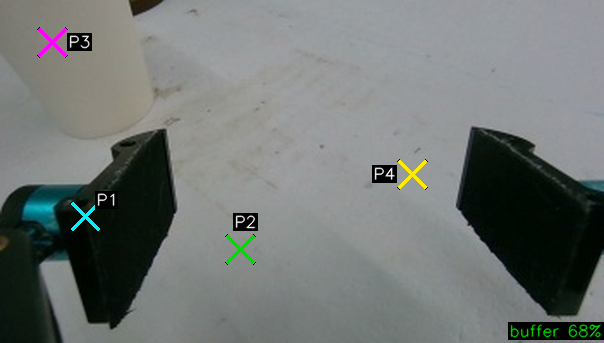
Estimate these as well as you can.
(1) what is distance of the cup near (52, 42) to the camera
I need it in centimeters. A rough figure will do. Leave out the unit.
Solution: 15
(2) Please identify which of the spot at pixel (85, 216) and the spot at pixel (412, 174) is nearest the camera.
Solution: spot at pixel (85, 216)
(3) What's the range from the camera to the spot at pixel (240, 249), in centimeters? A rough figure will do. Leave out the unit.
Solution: 14
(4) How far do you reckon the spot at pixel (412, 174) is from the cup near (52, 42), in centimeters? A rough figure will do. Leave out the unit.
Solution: 16
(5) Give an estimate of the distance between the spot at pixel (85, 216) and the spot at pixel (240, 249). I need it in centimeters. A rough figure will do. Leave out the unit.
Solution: 8
